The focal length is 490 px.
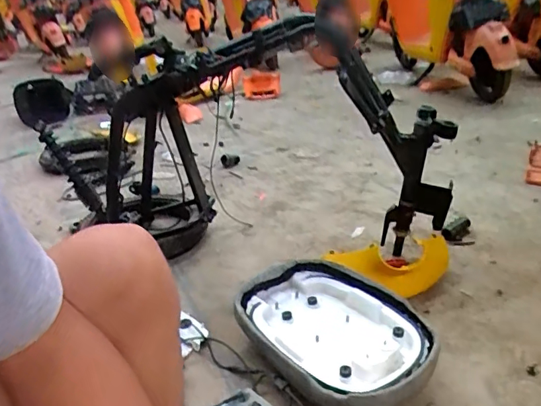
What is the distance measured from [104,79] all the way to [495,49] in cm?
198.5

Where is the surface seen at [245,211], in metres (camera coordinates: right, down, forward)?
(-0.074, 0.025, 1.461)

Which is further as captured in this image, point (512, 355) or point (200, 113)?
point (200, 113)

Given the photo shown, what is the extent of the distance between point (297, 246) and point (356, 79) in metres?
0.487

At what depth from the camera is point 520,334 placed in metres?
0.945

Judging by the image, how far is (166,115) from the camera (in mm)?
1201

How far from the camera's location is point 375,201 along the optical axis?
57.28 inches

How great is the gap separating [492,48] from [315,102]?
2.779ft

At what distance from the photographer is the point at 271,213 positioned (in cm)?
140.4

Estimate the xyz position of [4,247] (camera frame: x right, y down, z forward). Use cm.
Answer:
(-17.1, 2.9, 31.5)

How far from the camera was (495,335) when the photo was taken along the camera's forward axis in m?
0.954

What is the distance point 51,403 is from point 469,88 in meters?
2.083

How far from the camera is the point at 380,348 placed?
0.810 meters

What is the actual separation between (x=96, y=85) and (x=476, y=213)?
2.096 metres

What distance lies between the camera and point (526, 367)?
86.1 cm

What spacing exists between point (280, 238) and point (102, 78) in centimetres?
184.2

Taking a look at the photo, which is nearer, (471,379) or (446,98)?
(471,379)

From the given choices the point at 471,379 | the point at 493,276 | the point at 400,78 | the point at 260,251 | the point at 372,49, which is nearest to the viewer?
the point at 471,379

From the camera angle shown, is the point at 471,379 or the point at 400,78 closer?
the point at 471,379

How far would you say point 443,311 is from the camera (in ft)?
3.301

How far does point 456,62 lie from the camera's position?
189.9cm

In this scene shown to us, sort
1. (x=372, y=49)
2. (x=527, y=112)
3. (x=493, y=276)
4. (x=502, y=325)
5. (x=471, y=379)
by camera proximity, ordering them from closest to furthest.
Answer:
(x=471, y=379) < (x=502, y=325) < (x=493, y=276) < (x=527, y=112) < (x=372, y=49)

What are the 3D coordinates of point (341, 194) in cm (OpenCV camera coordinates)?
(21.6, -2.7, 148.5)
